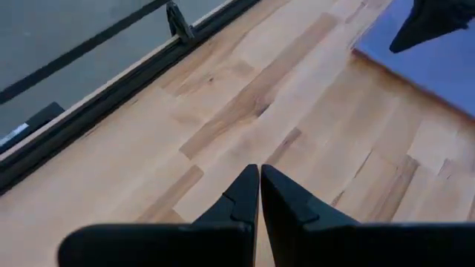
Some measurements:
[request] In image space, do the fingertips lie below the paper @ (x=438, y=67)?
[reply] Yep.
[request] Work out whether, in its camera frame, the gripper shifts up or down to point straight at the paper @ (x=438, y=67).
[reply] Direction: up.
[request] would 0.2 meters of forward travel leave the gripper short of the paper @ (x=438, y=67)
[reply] yep
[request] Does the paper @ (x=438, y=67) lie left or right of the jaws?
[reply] Hmm, right.
